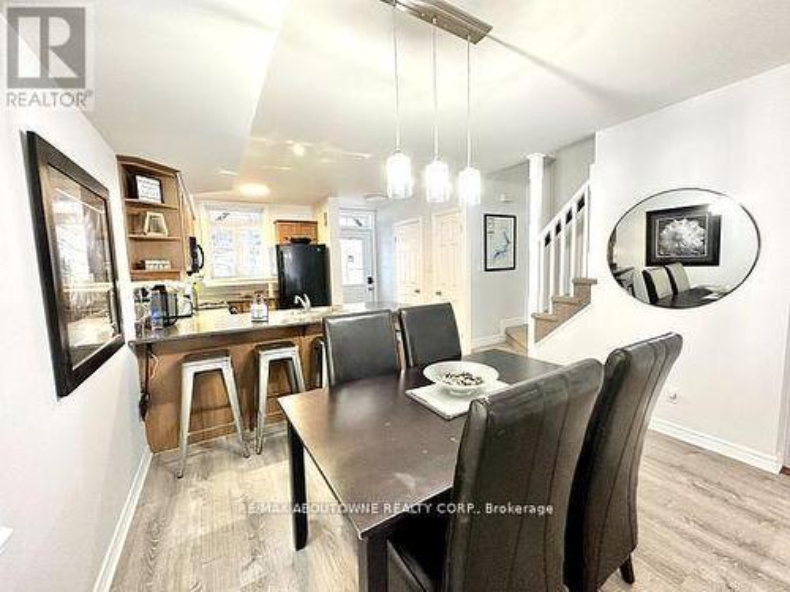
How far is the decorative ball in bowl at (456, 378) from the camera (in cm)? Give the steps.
Opposite edges: (423, 375), (499, 375)
Physical size ≈ 37.0 cm
Size in the image = 499 - 423 = 76 px
Focal length ≈ 340 px
Depth = focal length × physical size / size in the image = 340 × 37.0 / 76 = 165.5 cm
